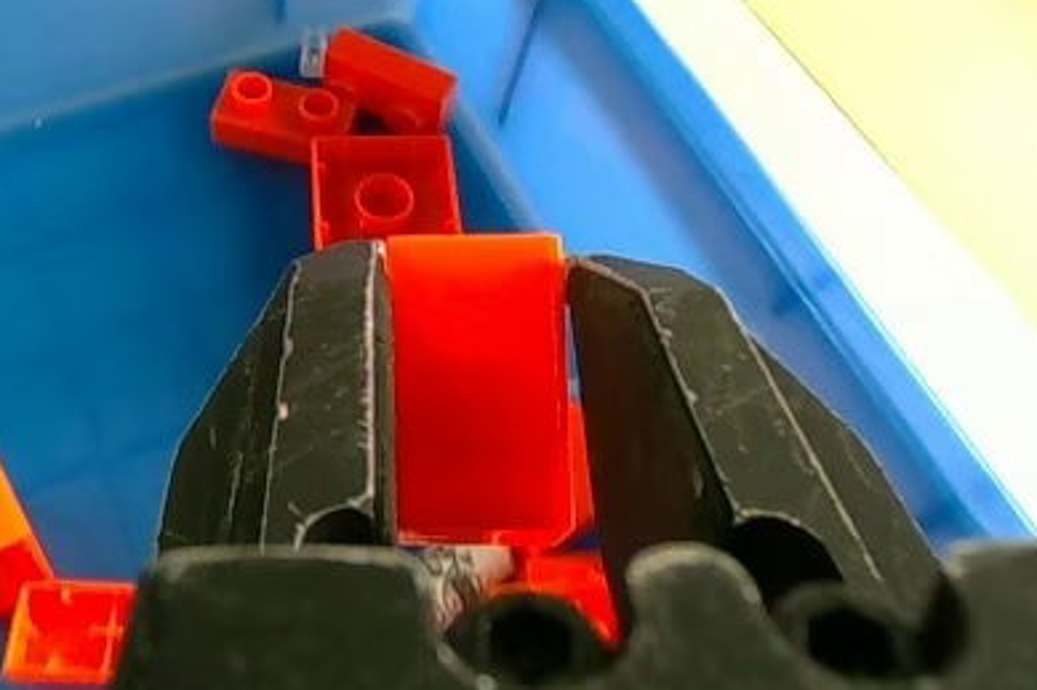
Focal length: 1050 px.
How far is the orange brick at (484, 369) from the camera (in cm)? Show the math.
Actual span ≈ 3.5 cm
Edges: (477, 236), (494, 539)
Span in the image = √((494 − 477)² + (539 − 236)²) = 303 px
Distance from the camera = focal length × actual span ÷ span in the image = 1050 × 3.5 ÷ 303 = 12.1 cm
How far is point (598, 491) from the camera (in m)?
0.096
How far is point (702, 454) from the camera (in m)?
0.070
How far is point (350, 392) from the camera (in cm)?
7.4
